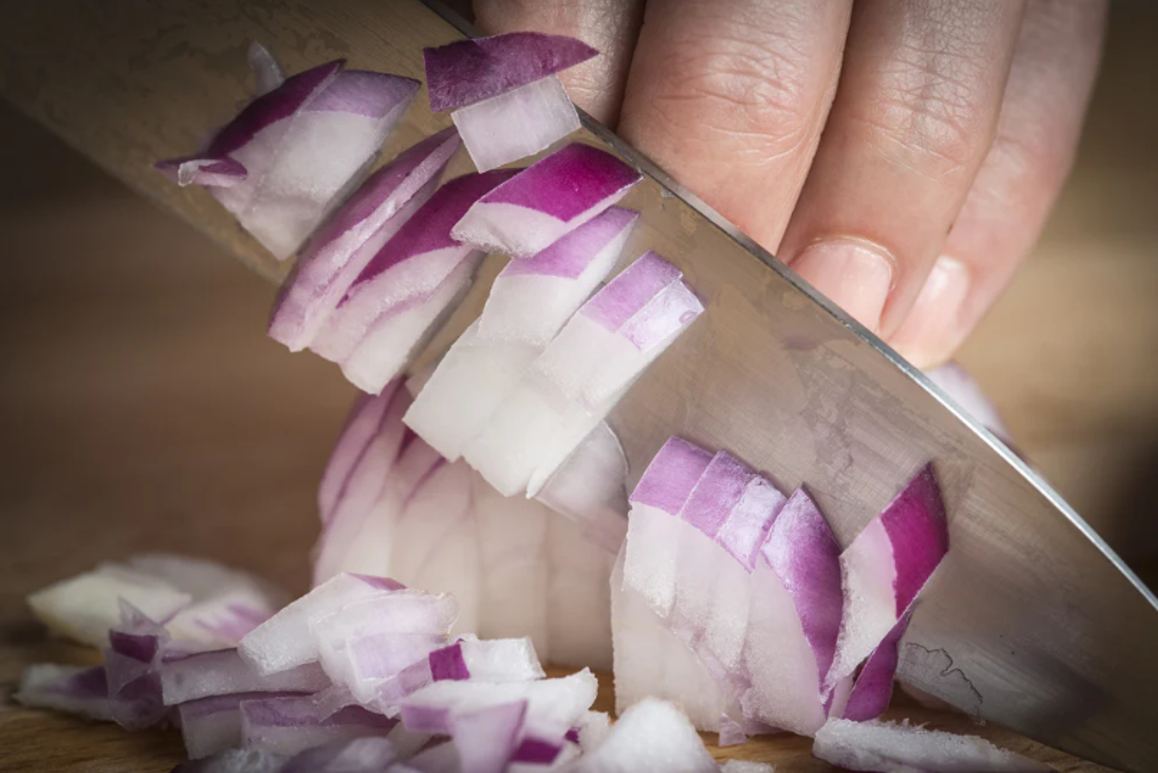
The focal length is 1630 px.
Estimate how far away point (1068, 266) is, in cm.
24.0
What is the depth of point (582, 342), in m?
0.157
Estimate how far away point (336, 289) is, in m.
0.167
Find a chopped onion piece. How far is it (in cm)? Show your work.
Location: (298, 148)
Edges: (223, 203), (398, 76)
Size in pixels = sqrt((398 - 223)**2 + (203 - 76)**2) = 216 px
Real size ~ 2.2 cm
Distance from the camera = focal length * real size / size in pixels = 1630 * 2.2 / 216 = 16.6 cm
